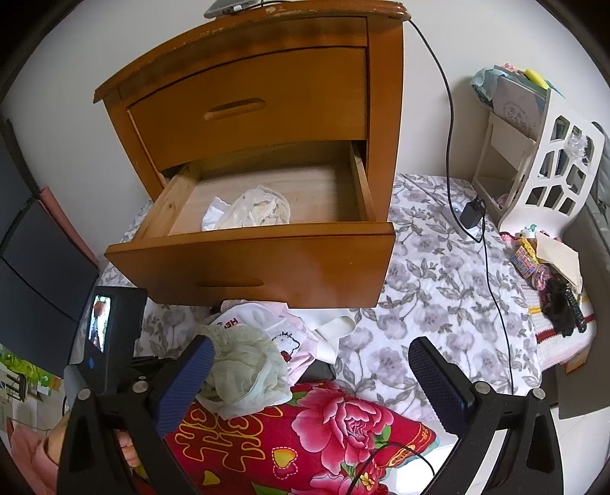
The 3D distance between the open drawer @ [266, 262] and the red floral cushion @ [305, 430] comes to 0.18 meters.
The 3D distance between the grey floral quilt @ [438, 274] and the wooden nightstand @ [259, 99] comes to 0.48 meters.
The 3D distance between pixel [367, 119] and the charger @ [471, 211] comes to 0.36 meters.
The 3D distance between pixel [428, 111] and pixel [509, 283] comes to 0.53 meters.
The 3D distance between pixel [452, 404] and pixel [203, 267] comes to 0.26 meters.
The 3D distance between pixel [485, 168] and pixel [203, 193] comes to 0.90 meters.
